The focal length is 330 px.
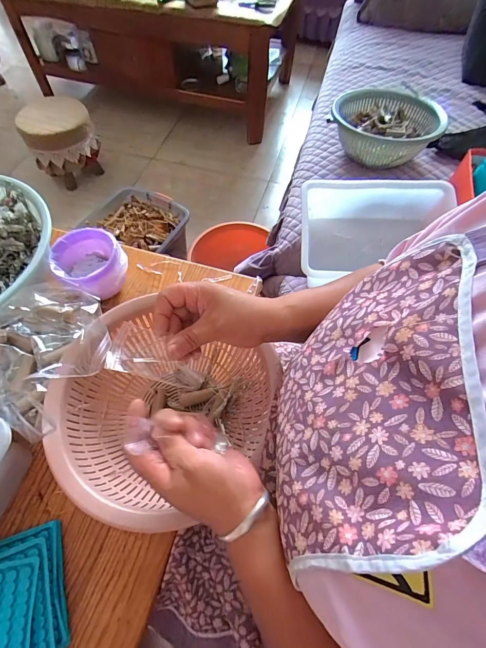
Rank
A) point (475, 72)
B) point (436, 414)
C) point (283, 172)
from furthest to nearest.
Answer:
1. point (283, 172)
2. point (475, 72)
3. point (436, 414)

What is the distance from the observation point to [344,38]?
50.22 inches

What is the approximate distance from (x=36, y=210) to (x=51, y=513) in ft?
1.578

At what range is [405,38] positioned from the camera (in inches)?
46.31

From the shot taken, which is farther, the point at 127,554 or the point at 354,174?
the point at 354,174

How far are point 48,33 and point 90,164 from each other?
0.691m

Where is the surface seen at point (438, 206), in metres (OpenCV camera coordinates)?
(0.435, -0.262, 0.725)

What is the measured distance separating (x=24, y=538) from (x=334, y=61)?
5.258 ft

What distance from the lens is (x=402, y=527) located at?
0.564ft

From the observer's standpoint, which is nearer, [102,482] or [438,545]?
[438,545]

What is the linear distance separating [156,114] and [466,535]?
76.33 inches

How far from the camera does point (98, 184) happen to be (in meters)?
1.543

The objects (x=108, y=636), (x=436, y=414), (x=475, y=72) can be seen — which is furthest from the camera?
(x=475, y=72)

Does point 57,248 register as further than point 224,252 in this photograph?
No

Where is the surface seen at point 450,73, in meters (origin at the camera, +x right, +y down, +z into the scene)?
(0.690, -0.835, 1.087)

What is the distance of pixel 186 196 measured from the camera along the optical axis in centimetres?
148.5

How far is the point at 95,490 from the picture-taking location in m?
0.365

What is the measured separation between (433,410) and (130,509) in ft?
1.042

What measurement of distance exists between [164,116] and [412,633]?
6.381ft

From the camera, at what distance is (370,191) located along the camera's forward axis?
731mm

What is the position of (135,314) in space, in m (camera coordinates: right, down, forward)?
(-0.153, -0.013, 0.463)

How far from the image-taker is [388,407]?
0.221m

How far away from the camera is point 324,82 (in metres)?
1.178
